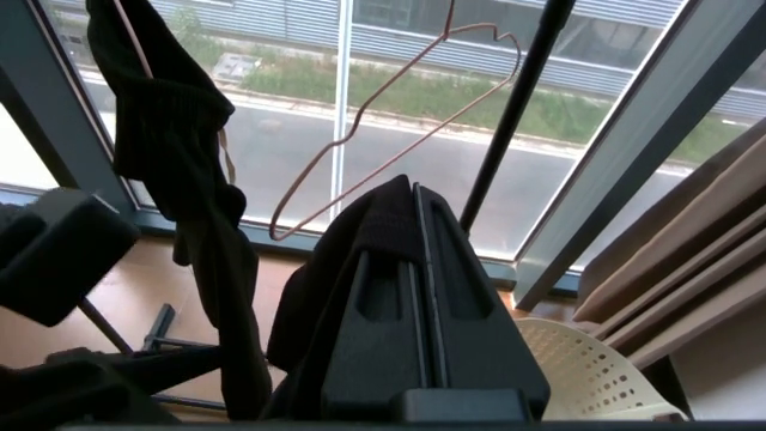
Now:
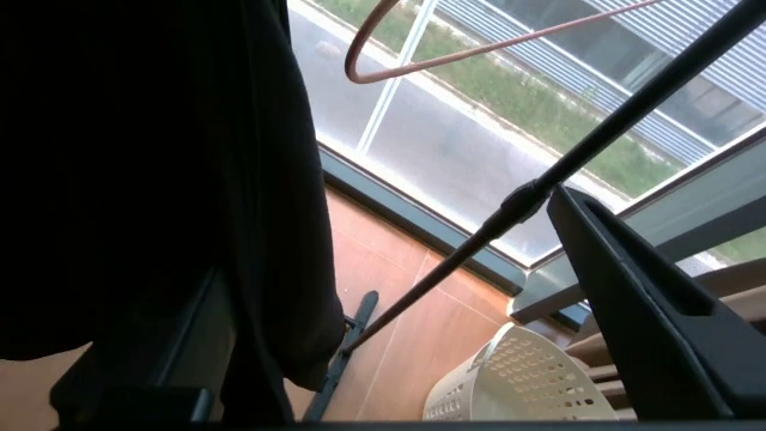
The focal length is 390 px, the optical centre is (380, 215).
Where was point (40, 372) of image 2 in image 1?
out of view
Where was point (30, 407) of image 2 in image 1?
out of view
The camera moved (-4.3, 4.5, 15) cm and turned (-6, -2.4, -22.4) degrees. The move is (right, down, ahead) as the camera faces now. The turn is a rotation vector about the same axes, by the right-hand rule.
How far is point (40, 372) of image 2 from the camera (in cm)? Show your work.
Match in image 1: out of view, so can't triangulate
Depth by eye ≈ 80.6 cm
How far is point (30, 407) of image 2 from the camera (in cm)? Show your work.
Match in image 1: out of view, so can't triangulate
Depth by eye ≈ 77.4 cm
